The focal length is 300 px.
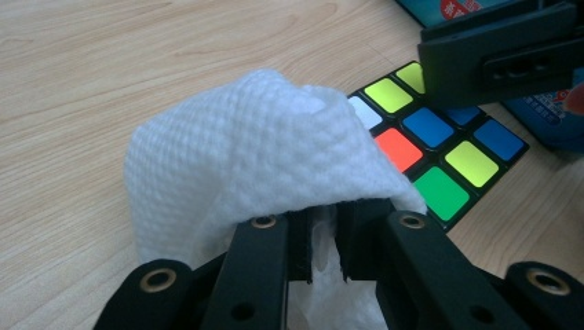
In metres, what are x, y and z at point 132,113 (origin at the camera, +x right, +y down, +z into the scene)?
(-0.088, -0.029, 0.164)

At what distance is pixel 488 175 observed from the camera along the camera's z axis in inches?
4.31

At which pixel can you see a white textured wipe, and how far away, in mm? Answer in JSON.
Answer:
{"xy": [255, 150], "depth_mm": 71}

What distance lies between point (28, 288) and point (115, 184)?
4.9 cm

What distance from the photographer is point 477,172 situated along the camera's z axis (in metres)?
0.110

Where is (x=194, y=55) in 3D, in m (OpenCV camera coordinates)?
(-0.064, -0.072, 0.195)

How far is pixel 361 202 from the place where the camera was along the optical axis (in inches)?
2.83

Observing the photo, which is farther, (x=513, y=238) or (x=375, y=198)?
(x=513, y=238)

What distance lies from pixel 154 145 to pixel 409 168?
0.086m

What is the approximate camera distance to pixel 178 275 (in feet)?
0.187

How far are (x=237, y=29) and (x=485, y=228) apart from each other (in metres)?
0.200

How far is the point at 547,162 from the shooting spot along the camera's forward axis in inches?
7.09

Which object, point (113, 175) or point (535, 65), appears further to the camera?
point (113, 175)

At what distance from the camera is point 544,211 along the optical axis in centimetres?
16.1

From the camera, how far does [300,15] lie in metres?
0.234

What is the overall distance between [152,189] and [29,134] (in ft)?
0.368

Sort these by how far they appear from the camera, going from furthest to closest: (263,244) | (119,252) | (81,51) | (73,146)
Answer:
(81,51) → (73,146) → (119,252) → (263,244)

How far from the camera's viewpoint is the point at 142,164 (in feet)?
0.293
